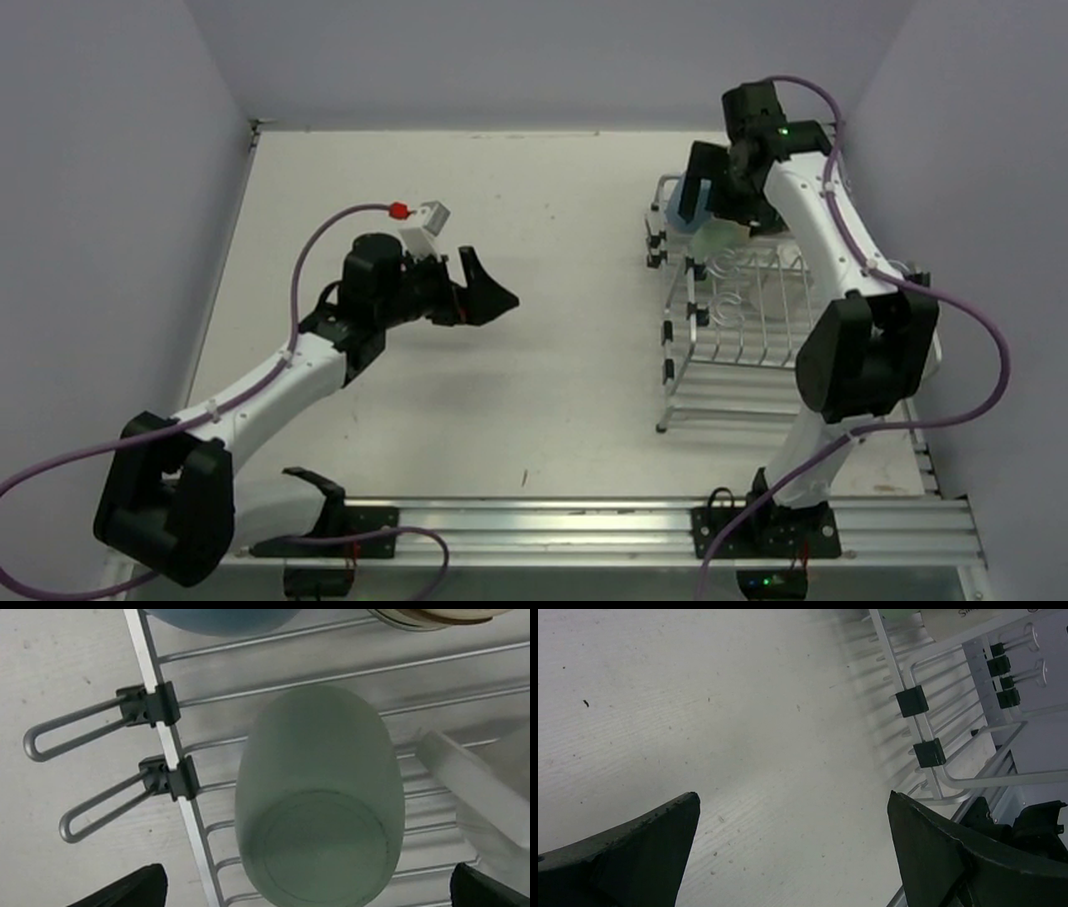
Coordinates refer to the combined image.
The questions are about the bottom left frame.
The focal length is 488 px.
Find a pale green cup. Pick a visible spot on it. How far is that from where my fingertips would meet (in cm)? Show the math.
Where the fingertips would meet: pixel (303, 848), depth ~ 14.9 cm
Pale green cup: pixel (318, 809), depth ~ 15.2 cm
Ahead = object depth - fingertip depth = 15.2 - 14.9 = 0.3 cm
Right of the fingertips ~ 0.5 cm
Down from the fingertips ~ -1.2 cm
Straight-line distance = sqrt(ahead**2 + right**2 + down**2) = sqrt(0.3**2 + 0.5**2 + (-1.2)**2) = 1.3 cm
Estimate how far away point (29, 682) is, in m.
0.295
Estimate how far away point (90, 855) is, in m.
0.338
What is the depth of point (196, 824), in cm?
24.9
